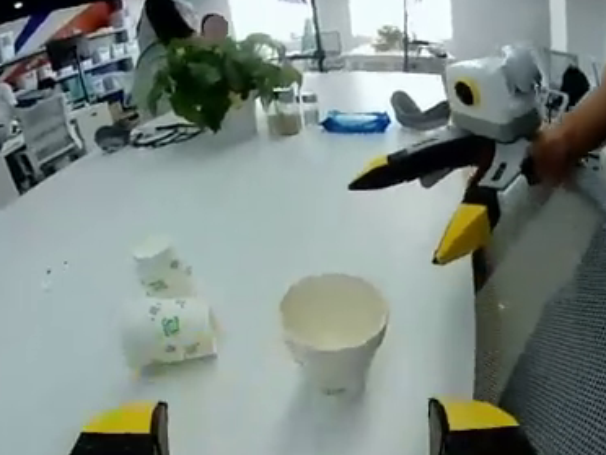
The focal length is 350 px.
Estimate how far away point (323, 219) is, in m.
0.514
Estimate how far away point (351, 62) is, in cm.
334.6
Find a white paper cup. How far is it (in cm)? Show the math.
Position in the image: (333, 315)
Endpoints: (334, 274), (334, 393)
Span in the image = 393 - 274 = 119 px
Actual span: about 9.0 cm
Depth = focal length * actual span / span in the image = 350 * 9.0 / 119 = 26.5 cm
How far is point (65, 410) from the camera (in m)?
0.267
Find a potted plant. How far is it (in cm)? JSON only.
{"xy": [217, 79], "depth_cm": 71.9}
